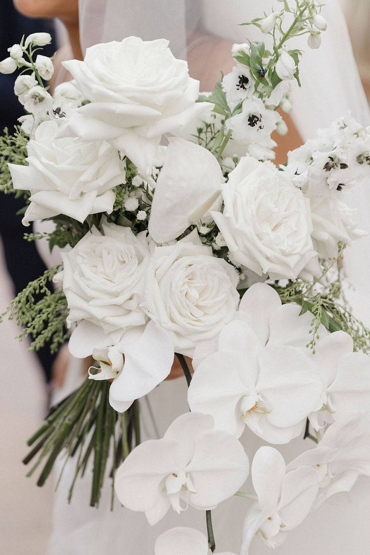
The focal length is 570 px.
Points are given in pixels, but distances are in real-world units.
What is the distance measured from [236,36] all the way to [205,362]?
0.56 metres

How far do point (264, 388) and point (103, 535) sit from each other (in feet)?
2.46

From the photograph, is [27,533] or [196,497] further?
[27,533]

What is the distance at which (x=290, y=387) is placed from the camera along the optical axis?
512mm

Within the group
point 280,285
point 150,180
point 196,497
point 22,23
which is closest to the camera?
point 196,497

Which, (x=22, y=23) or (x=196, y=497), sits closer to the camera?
(x=196, y=497)

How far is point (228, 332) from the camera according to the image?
20.0 inches

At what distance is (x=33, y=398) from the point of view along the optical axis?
215cm

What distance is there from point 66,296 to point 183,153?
7.3 inches

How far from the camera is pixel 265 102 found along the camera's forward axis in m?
0.57

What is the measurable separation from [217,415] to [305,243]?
18 cm

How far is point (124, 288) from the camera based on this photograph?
534 mm

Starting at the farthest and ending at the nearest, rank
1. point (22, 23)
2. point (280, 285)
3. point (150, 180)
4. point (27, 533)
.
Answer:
point (22, 23), point (27, 533), point (280, 285), point (150, 180)

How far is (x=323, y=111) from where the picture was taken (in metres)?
0.77

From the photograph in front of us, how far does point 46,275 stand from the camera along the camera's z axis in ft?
2.05

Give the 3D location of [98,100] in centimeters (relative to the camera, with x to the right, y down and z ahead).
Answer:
(-7, -15, 49)

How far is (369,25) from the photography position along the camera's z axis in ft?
5.36

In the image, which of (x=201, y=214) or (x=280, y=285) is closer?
(x=201, y=214)

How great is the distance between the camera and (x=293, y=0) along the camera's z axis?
31.4 inches

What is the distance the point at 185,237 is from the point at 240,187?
0.08 meters

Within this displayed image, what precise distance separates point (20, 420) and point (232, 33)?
1592 millimetres

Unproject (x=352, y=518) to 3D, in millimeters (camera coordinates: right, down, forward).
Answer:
(215, 309, 723)

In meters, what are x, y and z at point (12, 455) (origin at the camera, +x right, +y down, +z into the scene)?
(-0.56, 0.58, 1.85)
